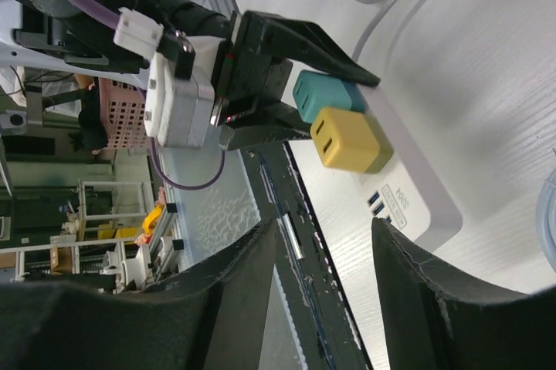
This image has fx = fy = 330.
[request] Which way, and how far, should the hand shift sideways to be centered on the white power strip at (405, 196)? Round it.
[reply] 5 centimetres right
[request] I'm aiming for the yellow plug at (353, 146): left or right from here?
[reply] right
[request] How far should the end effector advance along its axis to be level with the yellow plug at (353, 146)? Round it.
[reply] 7 centimetres
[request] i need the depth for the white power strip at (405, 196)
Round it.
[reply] 22 centimetres
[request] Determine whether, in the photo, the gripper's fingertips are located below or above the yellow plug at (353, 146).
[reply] below
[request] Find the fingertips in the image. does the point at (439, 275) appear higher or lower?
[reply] lower
